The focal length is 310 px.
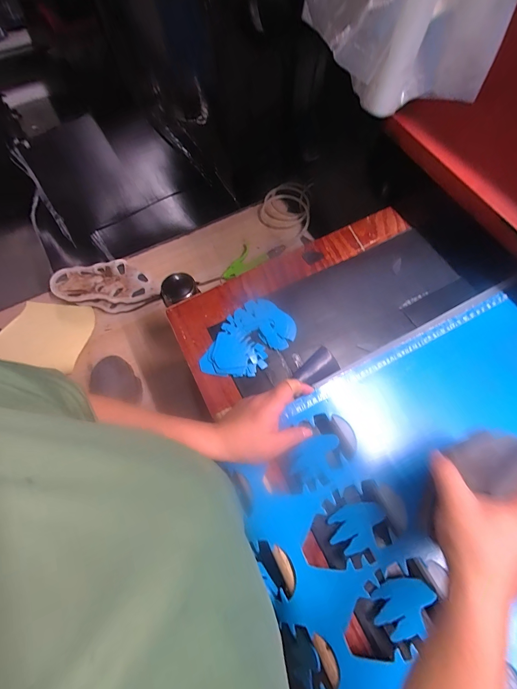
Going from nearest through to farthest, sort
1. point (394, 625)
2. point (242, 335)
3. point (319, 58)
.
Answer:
point (394, 625) < point (242, 335) < point (319, 58)

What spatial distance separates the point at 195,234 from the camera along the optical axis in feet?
2.920

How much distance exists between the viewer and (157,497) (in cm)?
21.8

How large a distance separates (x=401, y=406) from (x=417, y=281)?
224mm

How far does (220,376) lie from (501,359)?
0.392 m

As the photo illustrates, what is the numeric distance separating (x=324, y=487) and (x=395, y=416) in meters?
0.127

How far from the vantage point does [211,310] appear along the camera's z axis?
20.15 inches

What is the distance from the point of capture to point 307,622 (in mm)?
341

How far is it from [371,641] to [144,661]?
30.3 cm

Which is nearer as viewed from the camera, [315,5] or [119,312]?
[315,5]

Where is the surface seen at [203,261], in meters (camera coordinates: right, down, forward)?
(-0.158, -0.237, 0.890)

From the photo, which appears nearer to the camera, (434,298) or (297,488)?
(297,488)

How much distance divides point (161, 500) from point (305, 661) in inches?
12.51

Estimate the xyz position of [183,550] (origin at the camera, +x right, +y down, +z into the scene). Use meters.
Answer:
(-0.050, 0.136, 0.207)

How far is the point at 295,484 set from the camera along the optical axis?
38.2 cm

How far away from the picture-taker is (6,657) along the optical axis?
124mm

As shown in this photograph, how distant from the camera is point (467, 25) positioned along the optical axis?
30.5cm

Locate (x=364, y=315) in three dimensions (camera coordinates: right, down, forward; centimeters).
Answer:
(16.6, -4.6, 49.5)

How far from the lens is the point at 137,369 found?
76.6 centimetres

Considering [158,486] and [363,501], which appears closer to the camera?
[158,486]

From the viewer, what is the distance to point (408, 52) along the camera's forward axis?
298 mm

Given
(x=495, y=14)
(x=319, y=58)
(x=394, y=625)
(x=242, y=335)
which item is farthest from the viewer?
(x=319, y=58)

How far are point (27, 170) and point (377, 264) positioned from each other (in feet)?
4.973
